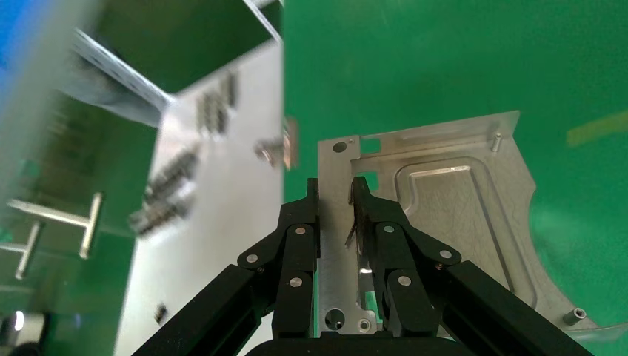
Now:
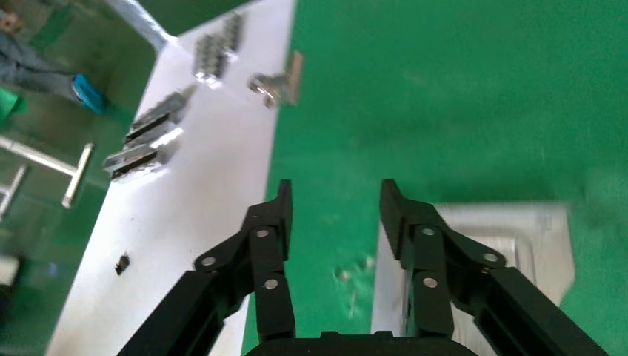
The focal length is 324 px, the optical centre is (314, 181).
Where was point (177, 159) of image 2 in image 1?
[195, 211]
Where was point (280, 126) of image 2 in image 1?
[285, 182]
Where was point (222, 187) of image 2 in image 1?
[240, 233]
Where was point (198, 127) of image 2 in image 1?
[211, 182]
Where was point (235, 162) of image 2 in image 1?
[248, 210]
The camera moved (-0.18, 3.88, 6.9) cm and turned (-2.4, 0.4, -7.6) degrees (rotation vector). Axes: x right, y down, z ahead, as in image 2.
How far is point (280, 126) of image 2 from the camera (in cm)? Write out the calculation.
In image 1: (285, 182)
Lens distortion: small
Corrected for the turn = (285, 182) rotated by (2.4, -0.4, 7.6) degrees = (284, 164)
Parallax in y = 164 - 126 = 38 px
Pixels from centre = 164 - 181 = -17 px
Depth = (focal length * move down - pixels from centre * move ahead) / parallax = (324 * 3.88 - (-17) * 6.9) / 38 = (1257.12 - (-117.3)) / 38 = 1374.42 / 38 = 36.2 cm
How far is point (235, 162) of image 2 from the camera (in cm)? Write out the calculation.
In image 1: (248, 210)
Lens distortion: small
Corrected for the turn = (248, 210) rotated by (2.4, -0.4, 7.6) degrees = (243, 187)
Parallax in y = 187 - 162 = 25 px
Pixels from centre = 187 - 181 = 6 px
Depth = (focal length * move down - pixels from centre * move ahead) / parallax = (324 * 3.88 - 6 * 6.9) / 25 = (1257.12 - 41.4) / 25 = 1215.72 / 25 = 48.6 cm
